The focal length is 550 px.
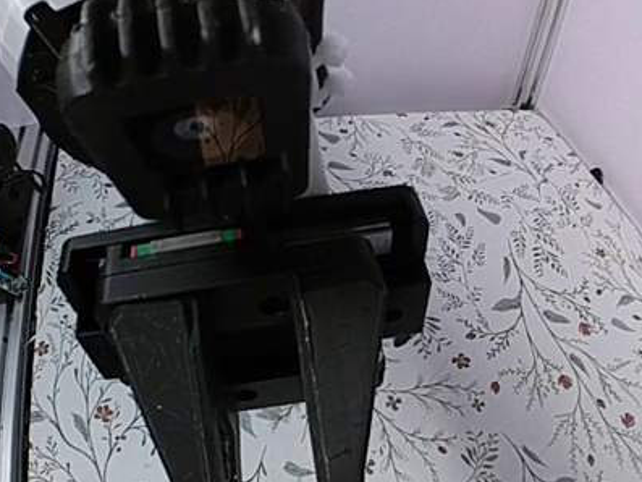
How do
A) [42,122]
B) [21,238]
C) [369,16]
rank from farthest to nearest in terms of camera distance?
1. [369,16]
2. [21,238]
3. [42,122]

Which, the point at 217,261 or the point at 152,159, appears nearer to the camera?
the point at 152,159

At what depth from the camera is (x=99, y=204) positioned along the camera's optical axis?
0.58m

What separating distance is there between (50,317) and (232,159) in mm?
455

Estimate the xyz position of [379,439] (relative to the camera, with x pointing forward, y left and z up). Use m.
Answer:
(0.419, -0.048, -0.157)

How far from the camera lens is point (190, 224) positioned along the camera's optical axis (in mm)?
139

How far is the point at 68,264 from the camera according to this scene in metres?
0.14

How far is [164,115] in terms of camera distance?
2.87 inches

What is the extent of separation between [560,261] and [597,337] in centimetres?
10.4

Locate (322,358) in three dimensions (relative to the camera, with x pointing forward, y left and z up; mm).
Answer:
(118, 0, -25)

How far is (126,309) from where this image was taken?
12.2 cm

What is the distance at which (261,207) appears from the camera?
10.7 centimetres

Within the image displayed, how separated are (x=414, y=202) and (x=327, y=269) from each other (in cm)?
3.4

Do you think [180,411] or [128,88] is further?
[180,411]

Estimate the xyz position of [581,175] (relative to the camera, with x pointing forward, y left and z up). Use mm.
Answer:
(707, -362, 94)

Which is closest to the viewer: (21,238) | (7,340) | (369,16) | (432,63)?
(7,340)

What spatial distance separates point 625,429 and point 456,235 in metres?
0.27

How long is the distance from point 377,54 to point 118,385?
1.863 feet

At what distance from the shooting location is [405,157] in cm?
68.7

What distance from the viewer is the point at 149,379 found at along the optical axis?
116mm

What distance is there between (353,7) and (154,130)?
690mm

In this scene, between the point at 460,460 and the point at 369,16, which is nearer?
the point at 460,460

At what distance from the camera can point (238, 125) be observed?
0.261ft
